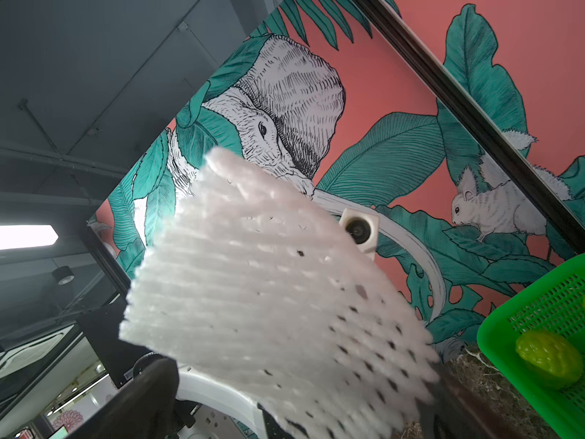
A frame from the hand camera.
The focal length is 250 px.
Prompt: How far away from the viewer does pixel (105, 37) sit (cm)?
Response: 187.3 cm

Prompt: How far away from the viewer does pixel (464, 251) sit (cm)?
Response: 61.2 cm

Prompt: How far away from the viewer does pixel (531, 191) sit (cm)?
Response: 57.6 cm

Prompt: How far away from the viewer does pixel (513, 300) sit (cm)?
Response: 43.7 cm

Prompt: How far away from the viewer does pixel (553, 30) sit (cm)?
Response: 37.6 cm

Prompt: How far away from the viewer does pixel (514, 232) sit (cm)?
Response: 59.5 cm

